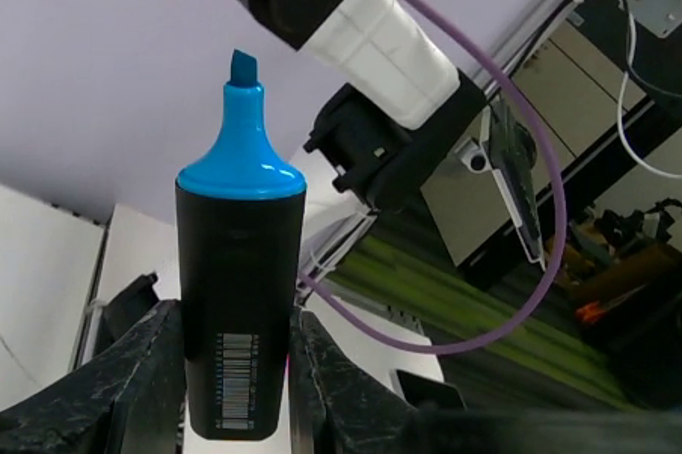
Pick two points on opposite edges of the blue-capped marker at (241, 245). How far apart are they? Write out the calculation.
Physical span ≈ 2.6 cm
Opposite edges: (180, 245), (297, 245)
Span in pixels = 297 - 180 = 117 px
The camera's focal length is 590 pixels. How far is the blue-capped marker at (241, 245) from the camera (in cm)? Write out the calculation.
Distance = focal length · physical span / span in pixels = 590 · 2.6 / 117 = 13.1 cm
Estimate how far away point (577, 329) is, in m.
3.92
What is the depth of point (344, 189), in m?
0.48
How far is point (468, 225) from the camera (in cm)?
344.2
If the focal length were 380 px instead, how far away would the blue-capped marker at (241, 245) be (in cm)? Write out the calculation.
Distance = focal length · physical span / span in pixels = 380 · 2.6 / 117 = 8.4 cm
